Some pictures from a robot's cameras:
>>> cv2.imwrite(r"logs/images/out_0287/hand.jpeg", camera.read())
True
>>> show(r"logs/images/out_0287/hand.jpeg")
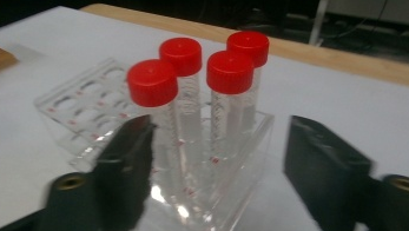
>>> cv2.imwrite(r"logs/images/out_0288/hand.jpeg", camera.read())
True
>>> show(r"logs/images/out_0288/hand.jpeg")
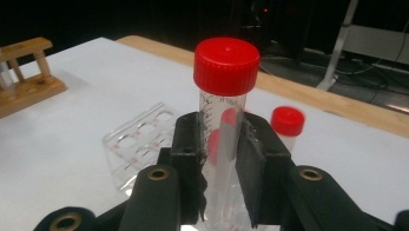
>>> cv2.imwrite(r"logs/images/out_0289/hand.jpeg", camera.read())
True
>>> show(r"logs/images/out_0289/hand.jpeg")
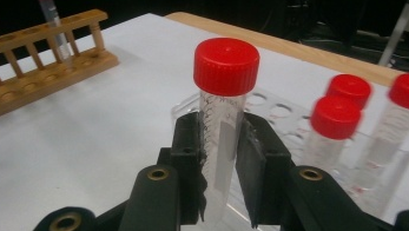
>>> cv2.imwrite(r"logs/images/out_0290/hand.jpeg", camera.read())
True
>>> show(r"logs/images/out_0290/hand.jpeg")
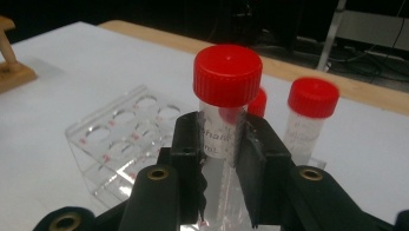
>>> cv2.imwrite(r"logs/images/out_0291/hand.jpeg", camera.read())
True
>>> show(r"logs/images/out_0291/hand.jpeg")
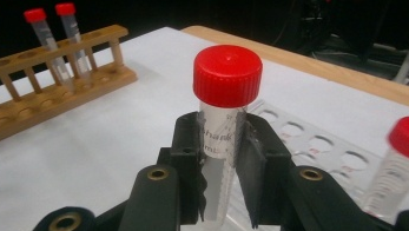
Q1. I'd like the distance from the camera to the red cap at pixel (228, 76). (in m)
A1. 0.059 meters

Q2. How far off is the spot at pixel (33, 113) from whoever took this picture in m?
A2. 0.333 meters

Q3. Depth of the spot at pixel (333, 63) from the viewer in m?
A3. 1.769 meters

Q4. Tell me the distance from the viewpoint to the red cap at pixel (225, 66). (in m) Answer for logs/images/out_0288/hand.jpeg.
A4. 0.063 meters

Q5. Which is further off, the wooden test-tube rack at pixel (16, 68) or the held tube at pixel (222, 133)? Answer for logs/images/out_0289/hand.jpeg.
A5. the wooden test-tube rack

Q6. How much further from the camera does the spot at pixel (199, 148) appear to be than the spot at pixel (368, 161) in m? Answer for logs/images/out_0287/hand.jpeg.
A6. 0.083 meters

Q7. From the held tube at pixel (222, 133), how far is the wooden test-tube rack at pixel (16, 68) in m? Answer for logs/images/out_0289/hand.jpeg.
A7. 0.413 meters

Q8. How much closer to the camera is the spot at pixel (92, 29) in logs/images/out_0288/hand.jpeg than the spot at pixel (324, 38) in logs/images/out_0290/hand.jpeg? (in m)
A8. 0.731 meters

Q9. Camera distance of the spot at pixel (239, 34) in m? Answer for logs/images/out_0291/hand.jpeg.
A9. 1.655 meters

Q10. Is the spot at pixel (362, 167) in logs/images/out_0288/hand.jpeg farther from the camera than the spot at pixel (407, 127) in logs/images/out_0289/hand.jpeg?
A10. yes

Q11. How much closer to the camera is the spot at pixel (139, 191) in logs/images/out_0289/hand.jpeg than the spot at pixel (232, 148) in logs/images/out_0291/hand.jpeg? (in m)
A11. 0.020 meters

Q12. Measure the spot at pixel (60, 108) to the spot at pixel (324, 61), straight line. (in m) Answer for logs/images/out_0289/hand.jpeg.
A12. 0.428 meters

